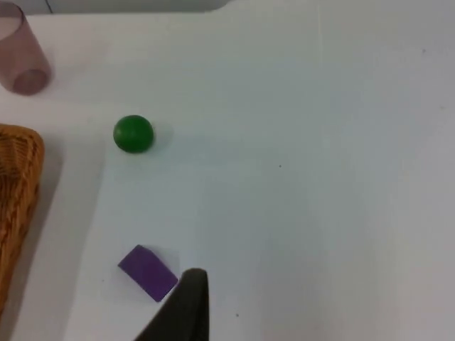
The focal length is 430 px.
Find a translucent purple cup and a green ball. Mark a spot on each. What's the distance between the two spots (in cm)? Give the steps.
Translucent purple cup: pixel (21, 67), depth ≈ 54.7 cm
Green ball: pixel (133, 134), depth ≈ 48.8 cm
Offset across the image ≈ 17.6 cm
Depth offset = 54.7 - 48.8 = 5.9 cm
Distance = sqrt(offset across the image^2 + depth offset^2) = sqrt(17.6^2 + 5.9^2) = 18.6 cm
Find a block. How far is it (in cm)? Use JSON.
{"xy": [147, 272], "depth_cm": 41.7}
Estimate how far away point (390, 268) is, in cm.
42.6
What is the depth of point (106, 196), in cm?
48.2
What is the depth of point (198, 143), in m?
0.51
